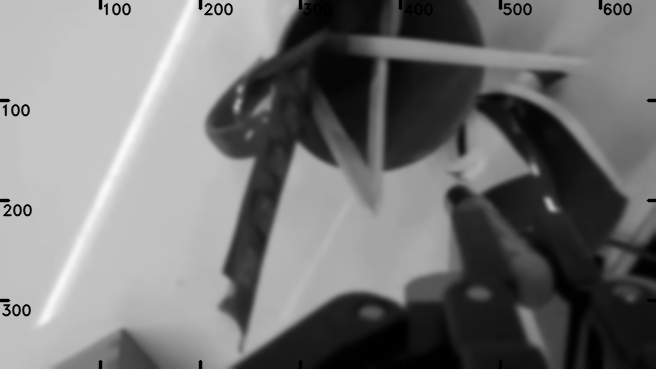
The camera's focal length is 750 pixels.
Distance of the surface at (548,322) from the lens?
14.7 centimeters
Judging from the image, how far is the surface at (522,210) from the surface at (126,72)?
22.0 centimeters
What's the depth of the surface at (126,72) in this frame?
40.5 centimeters
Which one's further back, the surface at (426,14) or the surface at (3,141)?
the surface at (3,141)
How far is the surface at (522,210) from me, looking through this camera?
37.3 centimeters
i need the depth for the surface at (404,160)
31.9 centimeters
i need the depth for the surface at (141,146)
42.4 centimeters
